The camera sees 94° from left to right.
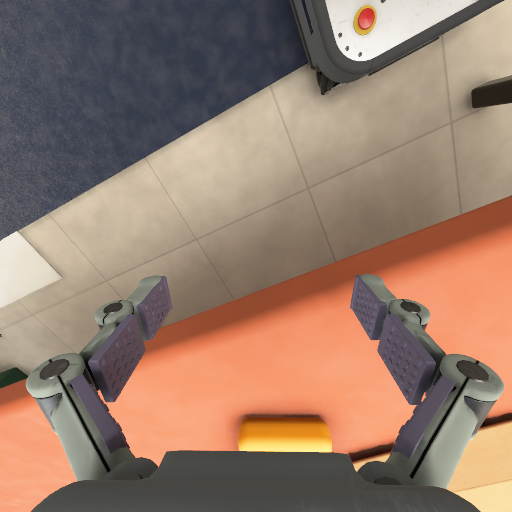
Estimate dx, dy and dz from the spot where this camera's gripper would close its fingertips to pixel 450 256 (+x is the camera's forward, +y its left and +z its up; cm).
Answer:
(4.3, -14.7, 2.0)

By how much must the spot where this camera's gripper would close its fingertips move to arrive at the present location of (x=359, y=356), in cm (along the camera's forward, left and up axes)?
(8.6, -9.6, -7.5)

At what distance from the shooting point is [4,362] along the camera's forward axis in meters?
1.391

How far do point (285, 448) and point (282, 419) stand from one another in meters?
0.026

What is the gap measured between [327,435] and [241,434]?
3.56 inches

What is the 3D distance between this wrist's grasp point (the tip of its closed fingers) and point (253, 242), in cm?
86.5

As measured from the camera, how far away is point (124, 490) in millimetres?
40

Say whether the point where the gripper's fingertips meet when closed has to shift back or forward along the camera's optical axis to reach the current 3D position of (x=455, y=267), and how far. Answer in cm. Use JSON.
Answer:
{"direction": "forward", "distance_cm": 4.2}

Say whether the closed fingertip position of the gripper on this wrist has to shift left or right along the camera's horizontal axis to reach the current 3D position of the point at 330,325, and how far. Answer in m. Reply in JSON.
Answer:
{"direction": "right", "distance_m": 0.064}

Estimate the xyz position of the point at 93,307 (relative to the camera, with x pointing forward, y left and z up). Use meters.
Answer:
(1.185, 0.816, -0.259)

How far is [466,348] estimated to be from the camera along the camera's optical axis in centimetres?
21.5

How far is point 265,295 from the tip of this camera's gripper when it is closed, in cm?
10.4

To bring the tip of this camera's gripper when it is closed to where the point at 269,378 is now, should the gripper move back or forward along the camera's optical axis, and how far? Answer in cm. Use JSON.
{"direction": "forward", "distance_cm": 10.4}

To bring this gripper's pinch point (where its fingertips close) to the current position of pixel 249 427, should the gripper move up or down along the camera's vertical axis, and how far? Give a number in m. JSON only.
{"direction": "down", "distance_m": 0.165}

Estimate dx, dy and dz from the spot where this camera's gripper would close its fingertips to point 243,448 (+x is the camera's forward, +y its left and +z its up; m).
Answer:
(0.104, 0.015, -0.178)

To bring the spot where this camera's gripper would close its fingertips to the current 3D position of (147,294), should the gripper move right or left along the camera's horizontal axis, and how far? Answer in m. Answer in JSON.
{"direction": "left", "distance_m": 0.056}

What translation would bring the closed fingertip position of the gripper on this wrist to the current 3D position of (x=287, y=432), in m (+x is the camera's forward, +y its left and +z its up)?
(0.110, -0.031, -0.166)

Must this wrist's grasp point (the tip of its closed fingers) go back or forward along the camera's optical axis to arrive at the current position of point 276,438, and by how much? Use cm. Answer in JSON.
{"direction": "forward", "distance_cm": 10.6}

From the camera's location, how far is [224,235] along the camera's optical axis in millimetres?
991

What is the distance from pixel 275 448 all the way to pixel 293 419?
3.4cm
